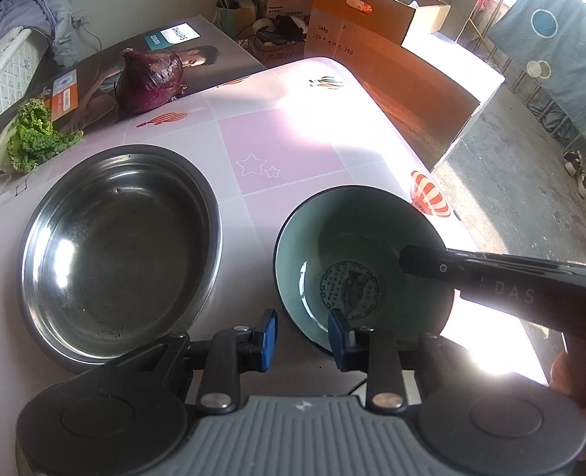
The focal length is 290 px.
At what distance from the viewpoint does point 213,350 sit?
0.272 ft

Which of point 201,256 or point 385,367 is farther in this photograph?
point 201,256

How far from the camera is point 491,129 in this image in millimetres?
1139

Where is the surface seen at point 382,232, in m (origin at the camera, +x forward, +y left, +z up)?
(0.179, -0.056, 0.004)

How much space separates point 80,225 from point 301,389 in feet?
0.669

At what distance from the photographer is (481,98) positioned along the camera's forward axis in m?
0.531

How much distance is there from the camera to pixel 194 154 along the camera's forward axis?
9.84 inches

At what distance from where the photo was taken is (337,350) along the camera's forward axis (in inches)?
4.03

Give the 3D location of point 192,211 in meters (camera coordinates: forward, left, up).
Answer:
(0.193, 0.069, 0.019)

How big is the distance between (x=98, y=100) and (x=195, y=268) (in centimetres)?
38.4

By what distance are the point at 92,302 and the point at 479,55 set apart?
2361 mm

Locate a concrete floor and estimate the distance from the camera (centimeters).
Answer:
(514, 176), 100.0 centimeters

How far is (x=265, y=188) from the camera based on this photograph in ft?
0.790

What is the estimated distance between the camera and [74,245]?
0.584ft

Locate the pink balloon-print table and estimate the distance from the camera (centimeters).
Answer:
(276,146), 26.4 centimeters

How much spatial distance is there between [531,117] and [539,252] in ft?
3.911

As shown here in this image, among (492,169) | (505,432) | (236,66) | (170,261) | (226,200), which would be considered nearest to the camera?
(505,432)

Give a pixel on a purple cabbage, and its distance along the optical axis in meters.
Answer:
(149, 79), 0.285 meters

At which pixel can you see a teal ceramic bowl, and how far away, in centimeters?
[338, 231], 17.9 centimeters

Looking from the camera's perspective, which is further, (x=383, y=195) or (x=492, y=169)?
(x=492, y=169)

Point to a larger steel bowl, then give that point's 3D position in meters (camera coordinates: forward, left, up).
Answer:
[119, 250], at (0.193, 0.131, -0.009)

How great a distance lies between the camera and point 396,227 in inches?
6.94
